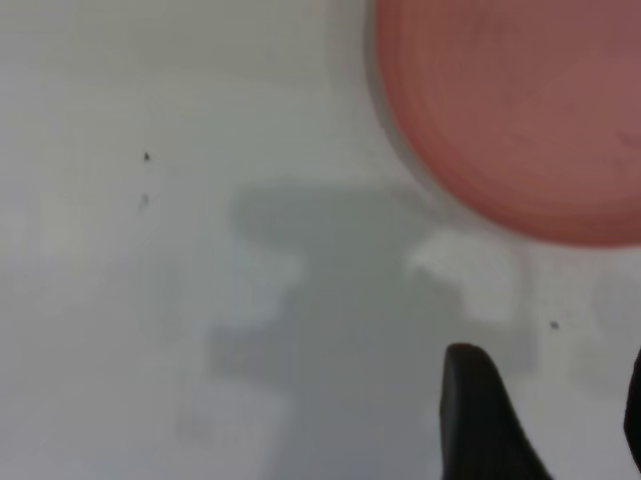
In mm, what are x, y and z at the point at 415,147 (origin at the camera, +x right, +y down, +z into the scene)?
(43, -49, 301)

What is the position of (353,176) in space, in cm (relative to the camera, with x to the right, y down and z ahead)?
(1.3, -3.5, 30.3)

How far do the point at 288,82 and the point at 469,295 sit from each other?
0.138m

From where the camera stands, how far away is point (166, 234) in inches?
12.05

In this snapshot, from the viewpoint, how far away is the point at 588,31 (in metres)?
0.295

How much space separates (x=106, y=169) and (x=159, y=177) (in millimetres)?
27

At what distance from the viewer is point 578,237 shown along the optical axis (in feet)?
0.977

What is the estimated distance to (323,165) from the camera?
0.303m

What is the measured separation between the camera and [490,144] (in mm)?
298

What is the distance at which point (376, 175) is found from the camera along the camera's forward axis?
30.3cm

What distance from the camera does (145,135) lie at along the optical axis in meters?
0.306

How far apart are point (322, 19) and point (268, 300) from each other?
0.141 metres

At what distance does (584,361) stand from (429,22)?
0.181 meters

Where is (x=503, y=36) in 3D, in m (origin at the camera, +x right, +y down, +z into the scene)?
(0.084, -0.102, 0.297)

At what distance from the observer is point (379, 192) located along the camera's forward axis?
0.303 metres

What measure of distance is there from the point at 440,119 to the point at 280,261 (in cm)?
10.4

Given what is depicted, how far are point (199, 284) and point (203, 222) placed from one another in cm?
3.1

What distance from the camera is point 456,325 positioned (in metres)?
0.302
